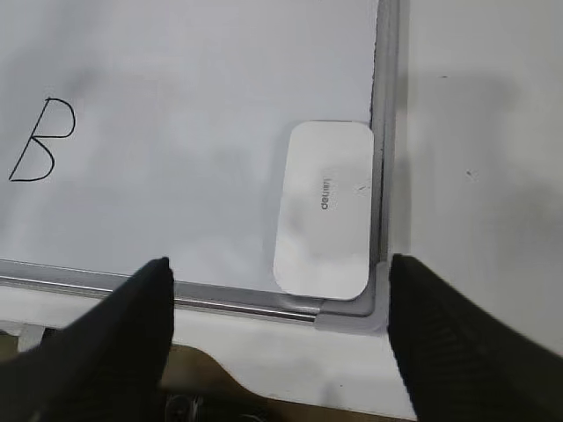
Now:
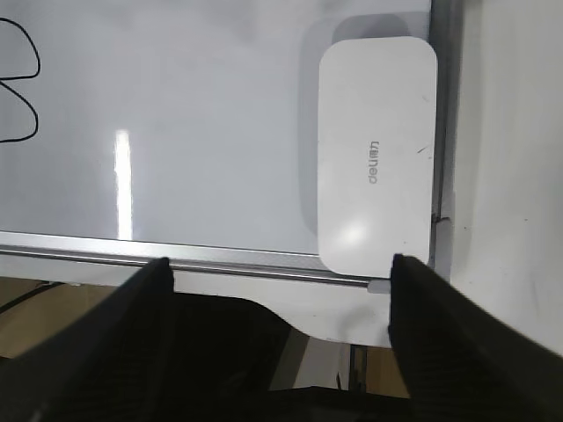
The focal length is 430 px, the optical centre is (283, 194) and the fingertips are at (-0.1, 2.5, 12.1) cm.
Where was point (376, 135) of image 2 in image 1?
[328, 173]
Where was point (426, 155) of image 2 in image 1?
[365, 192]
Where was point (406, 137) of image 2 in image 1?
[350, 178]
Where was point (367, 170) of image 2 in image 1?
[320, 199]
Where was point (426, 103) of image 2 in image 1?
[365, 159]
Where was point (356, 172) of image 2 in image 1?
[312, 200]
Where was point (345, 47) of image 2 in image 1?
[308, 126]
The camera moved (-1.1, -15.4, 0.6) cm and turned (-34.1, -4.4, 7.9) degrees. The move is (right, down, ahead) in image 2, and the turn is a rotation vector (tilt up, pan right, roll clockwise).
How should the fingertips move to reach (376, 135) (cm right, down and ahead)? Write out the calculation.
Same point in image 1: (328, 173)
Lens distortion: small
Corrected for the turn = (328, 173) rotated by (34.1, 4.4, -7.9) degrees = (353, -142)
Disparity in y = -142 - 135 = -277 px
Pixels from centre = -142 - 194 = -336 px
Depth = (focal length × move down - pixels from centre × move ahead) / disparity = (430 × (-15.4) - (-336) × 0.6) / (-277) = (-6622 - (-201.6)) / (-277) = -6420.4 / (-277) = 23.2 cm
Right of the camera = (x - centre x) × depth / focal length = (376 - 283) × 23.2 / 430 = 5.0 cm
Down from the camera = (y - centre y) × depth / focal length = (135 - 194) × 23.2 / 430 = -3.2 cm
From the fingertips = (right, down, depth) - fingertips = (5.0, -3.2, 23.2) - (-0.1, 2.5, 12.1) = (5.1, -5.7, 11.1) cm
Between the fingers? no
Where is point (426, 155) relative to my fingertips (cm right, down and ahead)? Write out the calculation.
Same point in image 1: (365, 192)
Lens distortion: small
Corrected for the turn = (365, 192) rotated by (34.1, 4.4, -7.9) degrees = (401, -121)
Disparity in y = -121 - 155 = -276 px
Pixels from centre = -121 - 194 = -315 px
Depth = (focal length × move down - pixels from centre × move ahead) / disparity = (430 × (-15.4) - (-315) × 0.6) / (-276) = (-6622 - (-189)) / (-276) = -6433 / (-276) = 23.3 cm
Right of the camera = (x - centre x) × depth / focal length = (426 - 283) × 23.3 / 430 = 7.7 cm
Down from the camera = (y - centre y) × depth / focal length = (155 - 194) × 23.3 / 430 = -2.1 cm
From the fingertips = (right, down, depth) - fingertips = (7.7, -2.1, 23.3) - (-0.1, 2.5, 12.1) = (7.8, -4.6, 11.2) cm
Between the fingers? no
